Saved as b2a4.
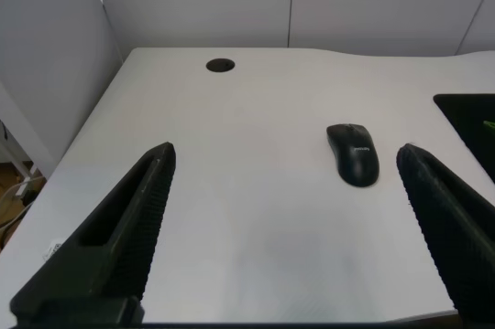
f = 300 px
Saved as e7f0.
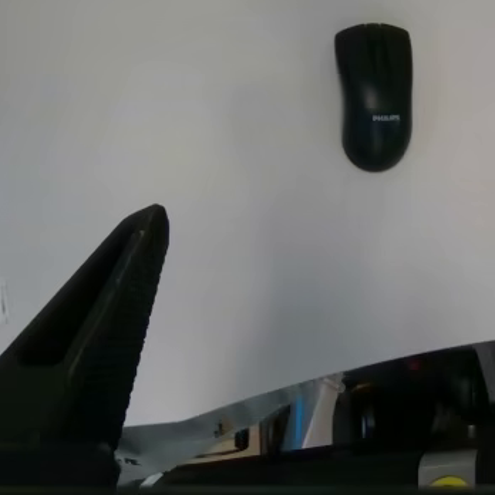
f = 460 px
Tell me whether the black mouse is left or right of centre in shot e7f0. Right.
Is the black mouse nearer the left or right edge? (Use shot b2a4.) Right.
